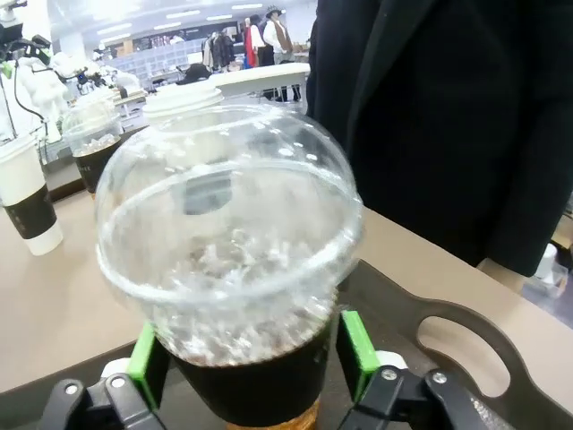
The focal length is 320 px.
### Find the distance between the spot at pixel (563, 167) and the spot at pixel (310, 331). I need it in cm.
32.5 cm

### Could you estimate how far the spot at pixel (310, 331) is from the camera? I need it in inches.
3.8 in

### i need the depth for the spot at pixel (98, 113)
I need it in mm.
365 mm

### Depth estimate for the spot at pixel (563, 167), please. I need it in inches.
9.5 in

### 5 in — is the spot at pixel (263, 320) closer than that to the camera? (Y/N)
Y

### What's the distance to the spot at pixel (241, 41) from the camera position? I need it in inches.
217.1 in

